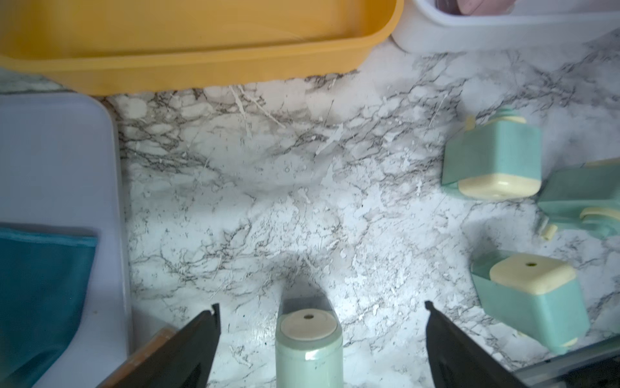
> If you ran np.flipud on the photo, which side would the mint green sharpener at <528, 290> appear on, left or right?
right
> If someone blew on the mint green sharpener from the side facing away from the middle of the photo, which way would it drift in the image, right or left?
left
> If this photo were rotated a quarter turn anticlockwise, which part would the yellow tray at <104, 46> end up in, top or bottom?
bottom
